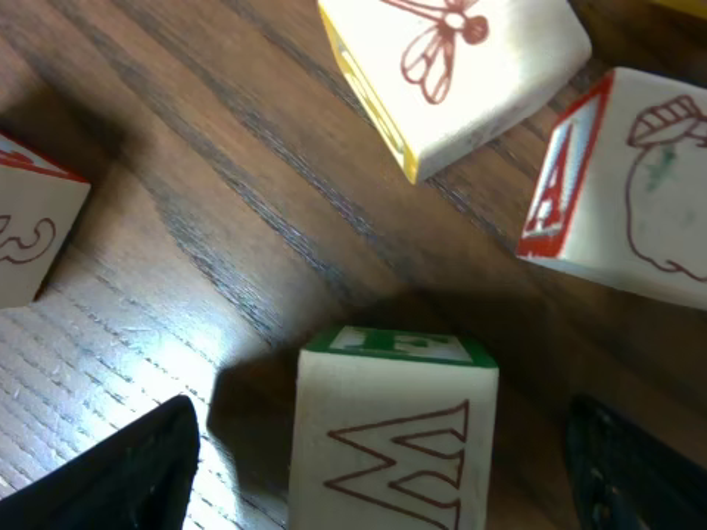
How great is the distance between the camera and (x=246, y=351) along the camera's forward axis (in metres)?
0.103

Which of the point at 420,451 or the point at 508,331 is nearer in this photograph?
the point at 420,451

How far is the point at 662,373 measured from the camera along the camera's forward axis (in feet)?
0.308

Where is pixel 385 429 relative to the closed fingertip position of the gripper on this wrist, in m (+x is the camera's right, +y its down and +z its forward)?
(0.001, -0.010, -0.025)

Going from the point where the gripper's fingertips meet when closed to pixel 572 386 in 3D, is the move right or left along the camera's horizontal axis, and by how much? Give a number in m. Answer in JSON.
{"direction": "right", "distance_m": 0.041}

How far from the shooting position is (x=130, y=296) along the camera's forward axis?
10.5cm

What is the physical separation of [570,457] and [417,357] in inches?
1.85

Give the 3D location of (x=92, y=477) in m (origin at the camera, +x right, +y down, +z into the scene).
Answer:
(-0.038, 0.031, 0.070)

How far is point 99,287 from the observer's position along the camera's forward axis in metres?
0.106

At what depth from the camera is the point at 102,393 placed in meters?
0.106

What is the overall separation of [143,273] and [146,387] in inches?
0.98

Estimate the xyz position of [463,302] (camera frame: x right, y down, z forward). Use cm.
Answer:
(2.3, 0.8, 9.8)

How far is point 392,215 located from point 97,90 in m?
0.070

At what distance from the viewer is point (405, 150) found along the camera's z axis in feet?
0.250

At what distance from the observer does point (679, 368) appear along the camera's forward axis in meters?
0.094

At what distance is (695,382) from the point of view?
93mm

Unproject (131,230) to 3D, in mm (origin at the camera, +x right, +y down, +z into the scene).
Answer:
(-48, -8, 105)

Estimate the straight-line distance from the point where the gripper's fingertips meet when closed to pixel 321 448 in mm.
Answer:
26

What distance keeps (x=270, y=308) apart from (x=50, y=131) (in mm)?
62

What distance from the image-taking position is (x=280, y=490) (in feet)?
0.336

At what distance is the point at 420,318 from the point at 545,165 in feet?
0.128

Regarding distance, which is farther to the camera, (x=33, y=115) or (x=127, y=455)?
(x=33, y=115)
